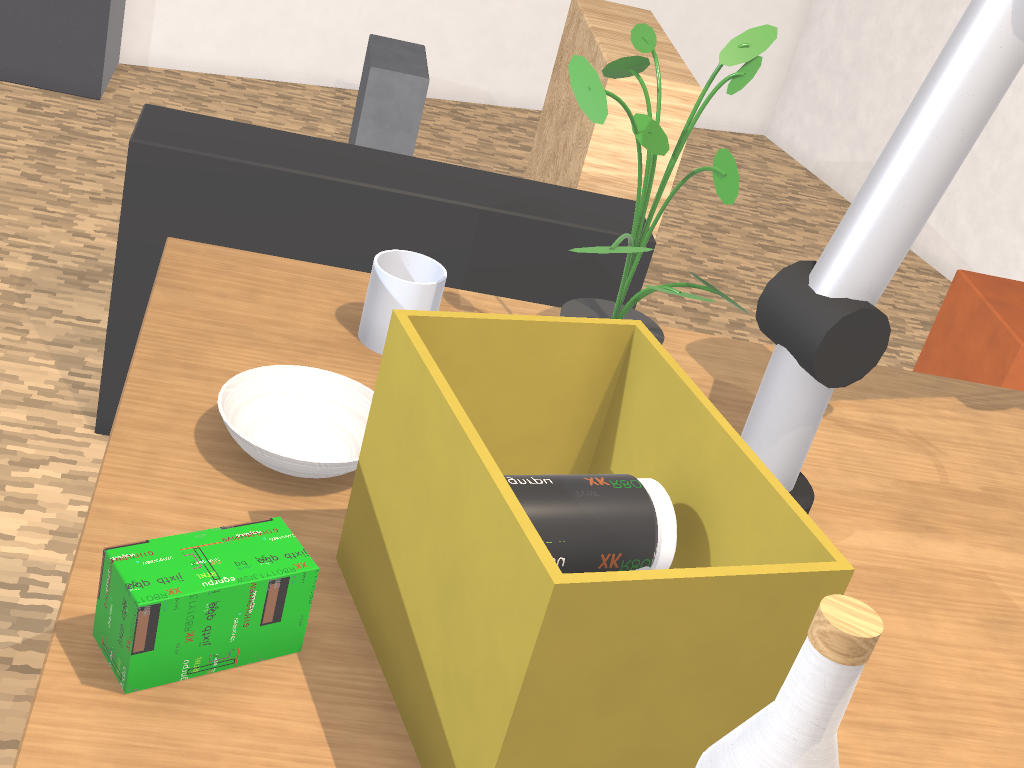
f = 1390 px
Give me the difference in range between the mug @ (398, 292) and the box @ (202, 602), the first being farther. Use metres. 0.45 m behind.
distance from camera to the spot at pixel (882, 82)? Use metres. Roughly 4.53 m from the viewpoint.
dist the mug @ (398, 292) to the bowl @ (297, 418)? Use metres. Best guess: 0.18 m.
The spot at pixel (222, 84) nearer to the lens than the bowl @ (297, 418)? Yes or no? no
